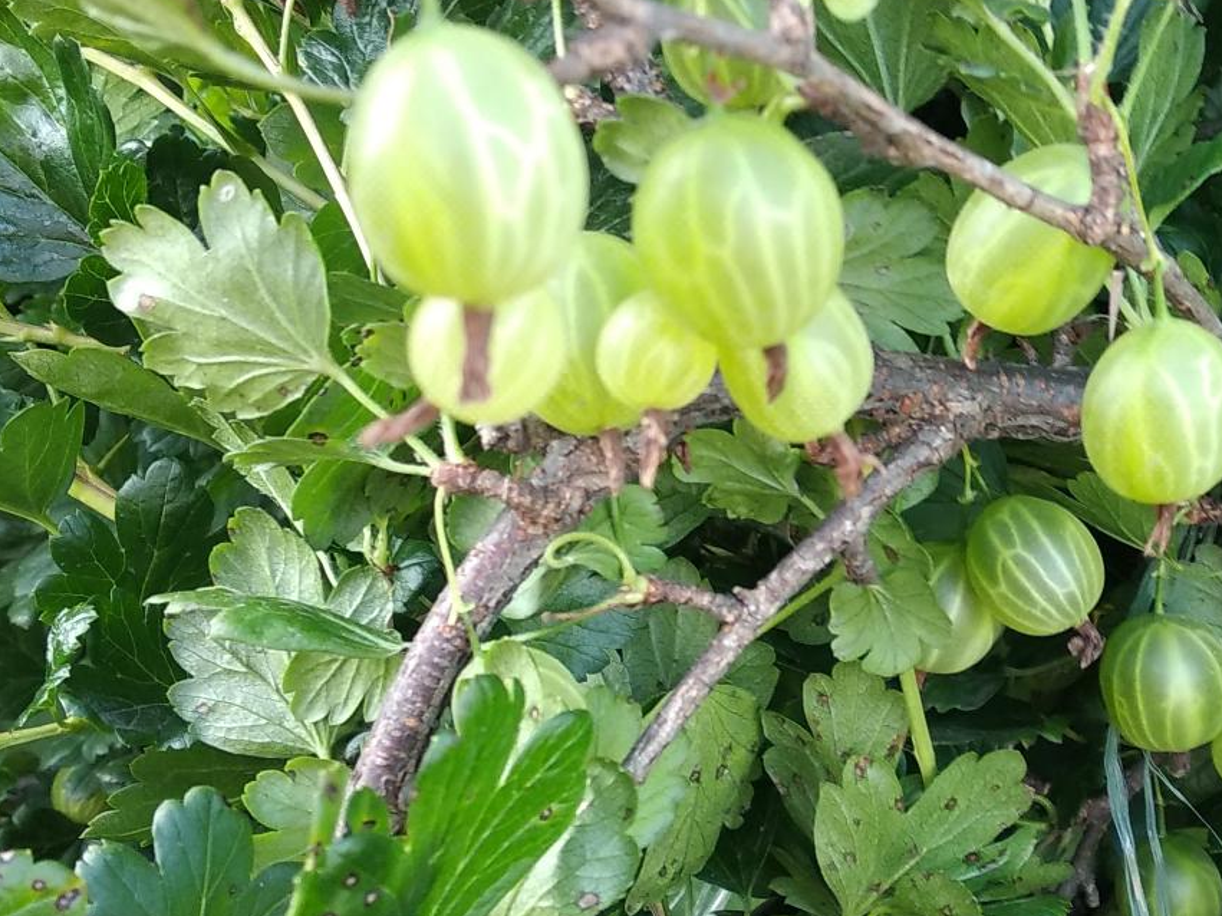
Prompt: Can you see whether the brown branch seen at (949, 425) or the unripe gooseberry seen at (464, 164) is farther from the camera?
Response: The brown branch, by depth.

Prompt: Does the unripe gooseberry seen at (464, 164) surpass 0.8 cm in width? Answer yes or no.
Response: yes

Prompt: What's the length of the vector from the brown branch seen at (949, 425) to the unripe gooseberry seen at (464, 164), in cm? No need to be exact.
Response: Estimated: 10 cm.

